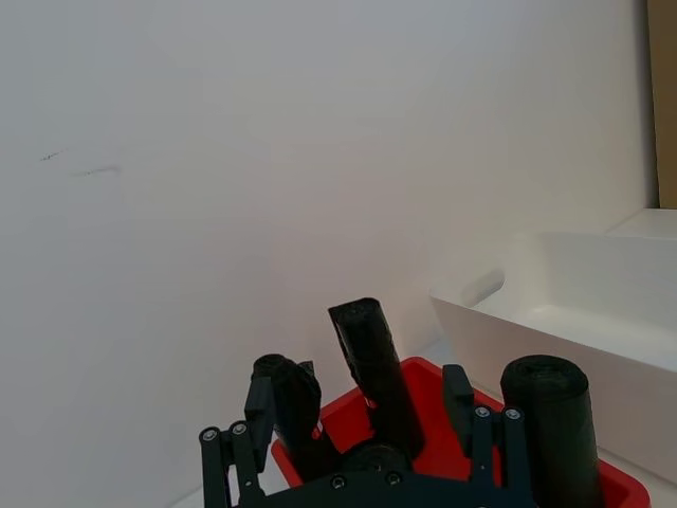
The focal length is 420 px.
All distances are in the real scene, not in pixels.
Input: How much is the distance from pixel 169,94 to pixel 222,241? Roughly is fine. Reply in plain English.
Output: As the crow flies, pixel 169,94 to pixel 222,241 is 154 millimetres.
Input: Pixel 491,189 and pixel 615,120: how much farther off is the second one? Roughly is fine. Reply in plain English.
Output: The front-to-back separation from pixel 491,189 back to pixel 615,120 is 122 millimetres.
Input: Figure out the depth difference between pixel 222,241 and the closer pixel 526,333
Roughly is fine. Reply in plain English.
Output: From the camera, pixel 222,241 is more distant than pixel 526,333 by 82 millimetres.
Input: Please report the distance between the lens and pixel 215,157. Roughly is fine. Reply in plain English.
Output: Pixel 215,157 sits 431 millimetres from the camera.
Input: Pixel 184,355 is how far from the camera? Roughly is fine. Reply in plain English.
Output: From the look of it, pixel 184,355 is 436 millimetres from the camera.
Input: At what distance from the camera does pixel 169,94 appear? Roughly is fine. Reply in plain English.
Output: The depth of pixel 169,94 is 405 millimetres.
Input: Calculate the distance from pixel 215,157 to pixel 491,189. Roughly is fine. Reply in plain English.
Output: The distance of pixel 215,157 from pixel 491,189 is about 398 millimetres.
